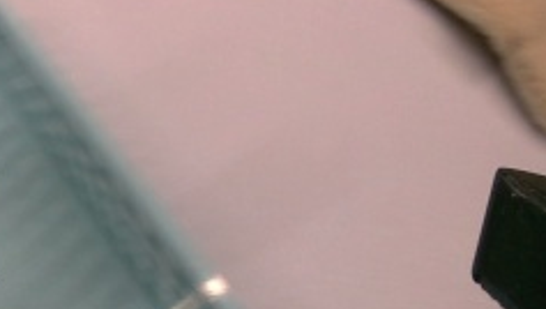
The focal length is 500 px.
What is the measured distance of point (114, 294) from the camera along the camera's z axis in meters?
0.206

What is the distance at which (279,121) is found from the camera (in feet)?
0.892

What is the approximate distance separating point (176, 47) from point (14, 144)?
106 mm

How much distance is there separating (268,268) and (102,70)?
0.143 m

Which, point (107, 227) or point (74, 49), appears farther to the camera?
point (74, 49)

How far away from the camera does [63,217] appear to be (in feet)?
0.723

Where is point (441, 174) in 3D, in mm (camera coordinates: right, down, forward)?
(84, 11, 269)

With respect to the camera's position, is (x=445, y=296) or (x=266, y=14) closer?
(x=445, y=296)

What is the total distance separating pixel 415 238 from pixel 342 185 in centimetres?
4.2

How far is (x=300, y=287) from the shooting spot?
22.4cm

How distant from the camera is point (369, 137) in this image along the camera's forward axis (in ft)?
0.903

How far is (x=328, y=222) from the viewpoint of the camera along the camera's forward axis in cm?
24.4

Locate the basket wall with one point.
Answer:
[93, 197]

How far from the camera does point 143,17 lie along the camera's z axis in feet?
0.980

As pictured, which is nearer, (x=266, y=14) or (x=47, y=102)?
(x=47, y=102)

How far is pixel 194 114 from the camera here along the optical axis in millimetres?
266

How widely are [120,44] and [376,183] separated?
0.161m

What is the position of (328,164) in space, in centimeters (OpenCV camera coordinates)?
(2.7, 0.6, 26.2)
